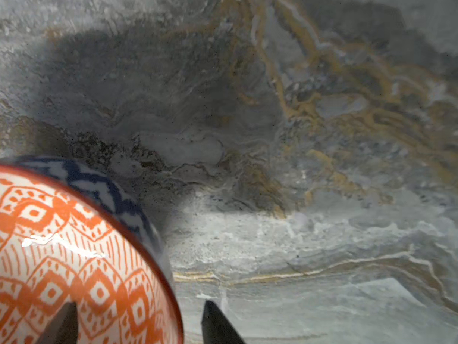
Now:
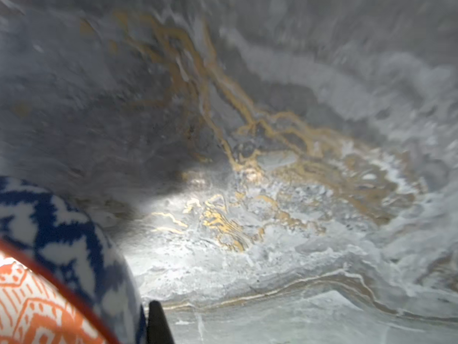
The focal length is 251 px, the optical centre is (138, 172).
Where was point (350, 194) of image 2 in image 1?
[432, 155]
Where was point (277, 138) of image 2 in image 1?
[344, 76]
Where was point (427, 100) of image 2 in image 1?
out of view
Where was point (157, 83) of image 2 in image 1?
[204, 3]
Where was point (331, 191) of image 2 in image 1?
[406, 149]
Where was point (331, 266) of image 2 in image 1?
[392, 247]
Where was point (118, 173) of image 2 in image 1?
[149, 114]
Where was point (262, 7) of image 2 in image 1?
out of view
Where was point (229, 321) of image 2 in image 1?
[258, 301]
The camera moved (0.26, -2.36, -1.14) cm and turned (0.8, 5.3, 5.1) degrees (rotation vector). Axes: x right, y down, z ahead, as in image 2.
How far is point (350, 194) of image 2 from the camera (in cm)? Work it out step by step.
Match in image 1: (432, 155)
Lens distortion: small
With the camera's turn undone = (432, 155) rotated by (-0.8, -5.3, -5.1) degrees = (380, 137)
Shift in y = 137 - 194 = -57 px
Pixels from centre = 137 - 172 = -35 px
Depth = (focal length * move down - pixels from centre * move ahead) / shift = (251 * (-2.36) - (-35) * (-1.14)) / (-57) = (-592.36 - 39.9) / (-57) = -632.26 / (-57) = 11.1 cm
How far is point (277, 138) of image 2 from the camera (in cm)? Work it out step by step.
Match in image 1: (344, 76)
Lens distortion: small, but non-square pixels can throw off triangulation
Depth ≈ 11.0 cm
